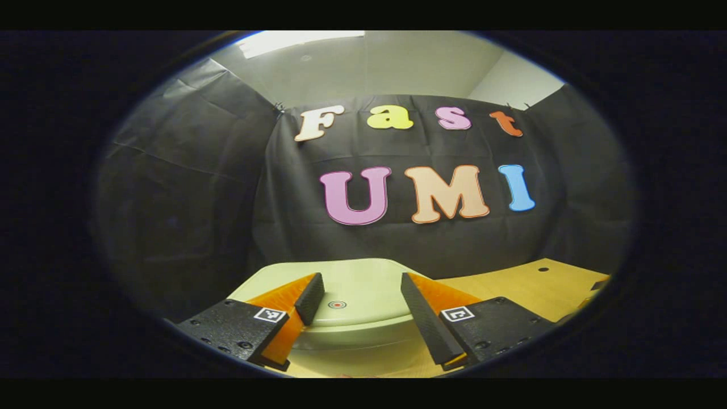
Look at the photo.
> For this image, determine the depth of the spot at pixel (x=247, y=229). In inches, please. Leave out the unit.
29.8
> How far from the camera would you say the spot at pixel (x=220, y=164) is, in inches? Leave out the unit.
22.4
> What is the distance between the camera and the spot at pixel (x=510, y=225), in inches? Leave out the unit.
24.0
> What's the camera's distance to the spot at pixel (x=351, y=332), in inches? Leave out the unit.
3.9
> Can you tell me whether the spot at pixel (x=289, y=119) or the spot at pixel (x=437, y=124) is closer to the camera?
spot at pixel (x=437, y=124)
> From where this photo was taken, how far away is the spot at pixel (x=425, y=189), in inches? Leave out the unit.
28.5
